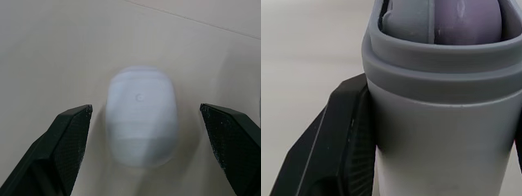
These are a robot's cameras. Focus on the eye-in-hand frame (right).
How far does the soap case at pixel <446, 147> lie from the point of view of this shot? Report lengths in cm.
7.8 centimeters
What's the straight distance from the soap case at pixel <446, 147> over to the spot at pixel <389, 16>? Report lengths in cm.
3.4 centimeters
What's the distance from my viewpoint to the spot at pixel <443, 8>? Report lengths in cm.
7.4 centimeters
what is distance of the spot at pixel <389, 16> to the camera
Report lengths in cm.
7.7 centimeters
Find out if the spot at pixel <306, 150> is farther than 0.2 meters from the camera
No
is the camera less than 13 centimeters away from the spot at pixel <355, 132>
Yes
